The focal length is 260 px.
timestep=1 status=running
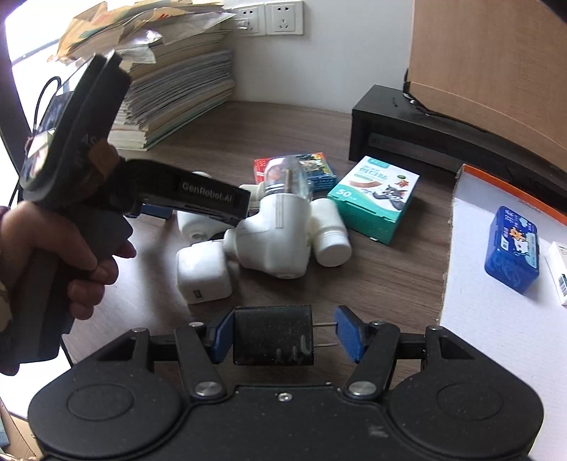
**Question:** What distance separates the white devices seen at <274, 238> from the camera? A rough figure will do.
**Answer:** 186 millimeters

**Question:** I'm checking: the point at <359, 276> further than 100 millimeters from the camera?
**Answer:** yes

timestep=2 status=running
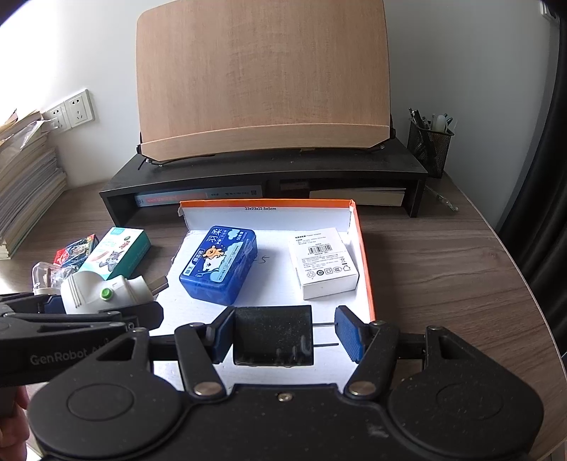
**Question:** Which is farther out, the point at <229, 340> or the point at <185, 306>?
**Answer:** the point at <185, 306>

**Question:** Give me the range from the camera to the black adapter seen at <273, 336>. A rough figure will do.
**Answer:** 124 millimeters

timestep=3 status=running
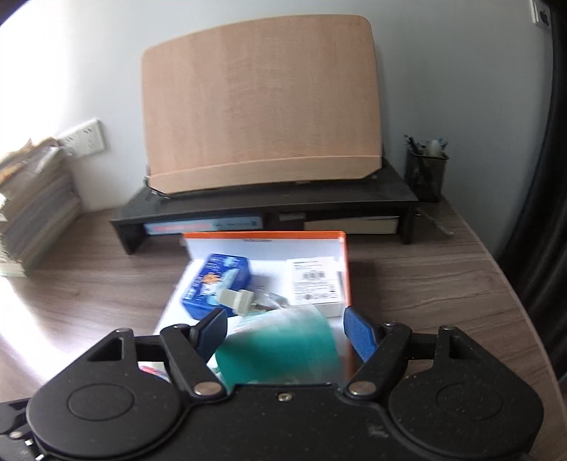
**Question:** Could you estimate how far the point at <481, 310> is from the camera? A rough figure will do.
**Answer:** 259 millimeters

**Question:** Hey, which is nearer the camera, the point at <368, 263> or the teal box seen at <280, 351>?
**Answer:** the teal box seen at <280, 351>

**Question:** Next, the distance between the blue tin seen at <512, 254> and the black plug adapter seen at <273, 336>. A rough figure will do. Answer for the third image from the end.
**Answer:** 225 millimeters

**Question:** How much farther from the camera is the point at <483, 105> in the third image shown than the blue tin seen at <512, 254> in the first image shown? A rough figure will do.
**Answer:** 217 millimeters

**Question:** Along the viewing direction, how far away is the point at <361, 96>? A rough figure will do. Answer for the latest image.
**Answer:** 334 millimeters

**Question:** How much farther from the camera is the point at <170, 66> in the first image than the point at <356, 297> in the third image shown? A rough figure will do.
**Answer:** 52 millimeters

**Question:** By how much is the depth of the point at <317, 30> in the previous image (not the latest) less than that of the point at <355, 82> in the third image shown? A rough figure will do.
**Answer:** 51 millimeters

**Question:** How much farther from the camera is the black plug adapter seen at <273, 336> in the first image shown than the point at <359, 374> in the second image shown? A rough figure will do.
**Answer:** 62 millimeters

